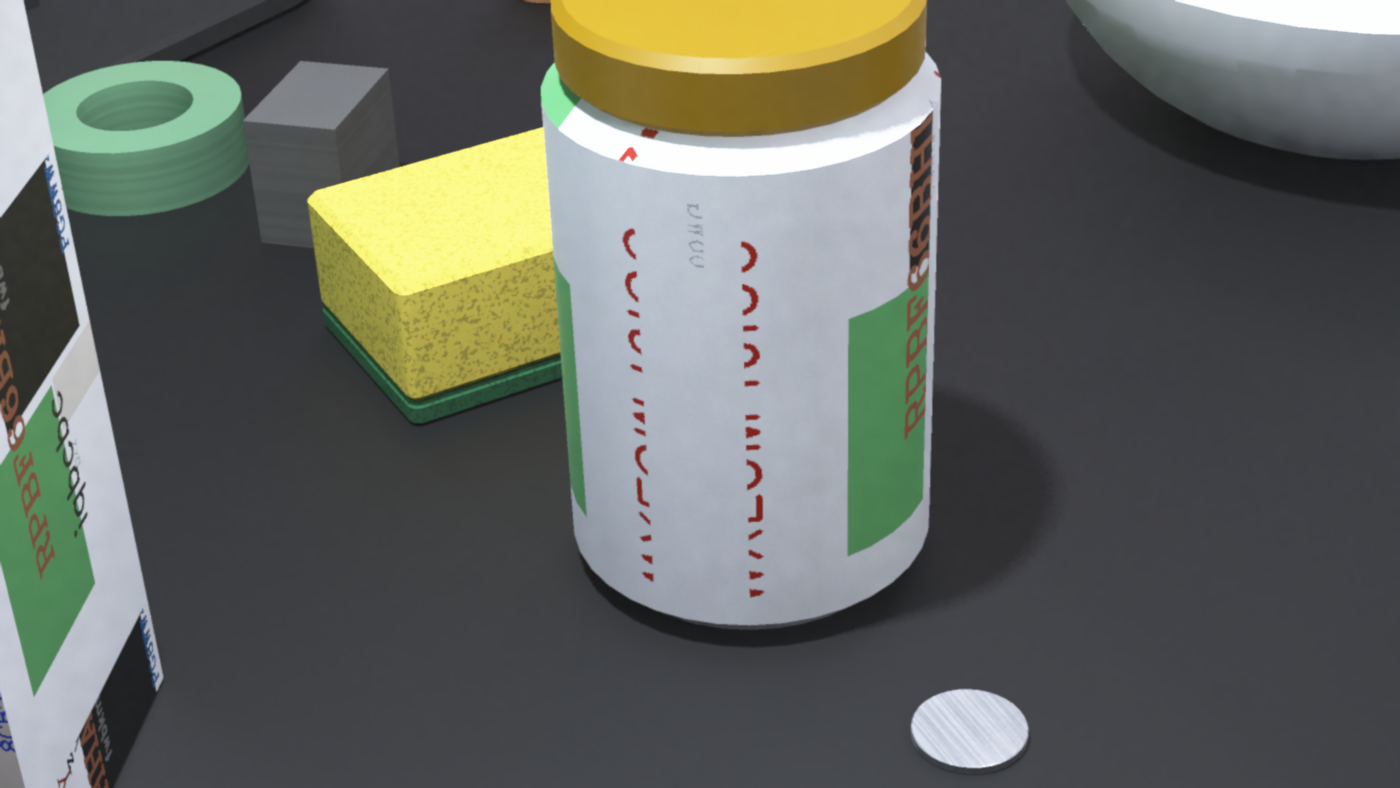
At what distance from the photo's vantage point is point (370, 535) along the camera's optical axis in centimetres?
49.3

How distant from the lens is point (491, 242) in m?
0.524

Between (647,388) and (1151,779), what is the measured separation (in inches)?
4.65

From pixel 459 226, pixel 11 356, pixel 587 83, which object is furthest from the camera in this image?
pixel 459 226

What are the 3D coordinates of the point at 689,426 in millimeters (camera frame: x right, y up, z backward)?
(-2, -6, -430)

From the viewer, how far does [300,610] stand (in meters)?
0.472

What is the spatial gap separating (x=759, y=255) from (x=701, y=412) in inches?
1.41

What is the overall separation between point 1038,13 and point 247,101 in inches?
9.62

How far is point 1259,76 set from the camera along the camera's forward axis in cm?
57.4

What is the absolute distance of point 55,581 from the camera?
0.397 m

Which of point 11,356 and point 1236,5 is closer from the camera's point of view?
point 11,356

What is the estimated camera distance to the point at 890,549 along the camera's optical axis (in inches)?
18.06

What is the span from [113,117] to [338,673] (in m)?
0.255

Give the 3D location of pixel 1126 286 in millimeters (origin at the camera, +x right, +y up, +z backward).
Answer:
(107, 27, -571)

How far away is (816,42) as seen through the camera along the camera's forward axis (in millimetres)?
397

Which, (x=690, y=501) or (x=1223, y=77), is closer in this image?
(x=690, y=501)

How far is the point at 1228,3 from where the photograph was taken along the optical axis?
2.276 ft
